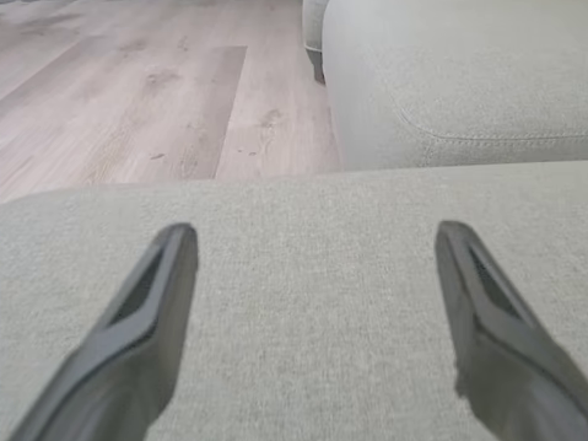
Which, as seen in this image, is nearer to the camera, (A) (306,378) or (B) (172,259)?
(B) (172,259)

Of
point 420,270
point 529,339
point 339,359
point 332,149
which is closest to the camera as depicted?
point 529,339

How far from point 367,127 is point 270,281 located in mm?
494

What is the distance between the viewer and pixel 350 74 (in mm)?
963

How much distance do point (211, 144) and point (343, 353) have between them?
1.228m

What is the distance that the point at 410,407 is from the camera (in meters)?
0.228

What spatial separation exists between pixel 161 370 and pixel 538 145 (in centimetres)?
56.4

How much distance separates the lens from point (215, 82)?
190.8 cm

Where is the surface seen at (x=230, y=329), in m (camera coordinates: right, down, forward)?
(-0.029, 0.050, 0.277)

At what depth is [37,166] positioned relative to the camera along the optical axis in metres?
1.378

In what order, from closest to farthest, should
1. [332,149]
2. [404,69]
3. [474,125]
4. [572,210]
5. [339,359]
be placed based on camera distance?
[339,359] < [572,210] < [474,125] < [404,69] < [332,149]

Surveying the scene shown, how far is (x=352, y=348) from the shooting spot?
0.257m

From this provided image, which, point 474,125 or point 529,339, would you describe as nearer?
point 529,339

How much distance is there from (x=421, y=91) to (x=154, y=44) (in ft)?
6.391

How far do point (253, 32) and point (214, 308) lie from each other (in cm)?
236.9

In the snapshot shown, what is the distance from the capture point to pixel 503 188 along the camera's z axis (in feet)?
1.272

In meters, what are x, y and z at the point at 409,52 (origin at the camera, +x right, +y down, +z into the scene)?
(0.157, -0.230, 0.804)

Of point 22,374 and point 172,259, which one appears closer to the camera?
point 172,259

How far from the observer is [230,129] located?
5.007ft

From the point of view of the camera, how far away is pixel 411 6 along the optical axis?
1.035 m

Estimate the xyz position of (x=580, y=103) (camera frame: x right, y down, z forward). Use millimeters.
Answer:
(296, -121, 603)

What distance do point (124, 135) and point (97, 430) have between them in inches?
60.19

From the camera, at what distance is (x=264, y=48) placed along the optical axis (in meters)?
2.264
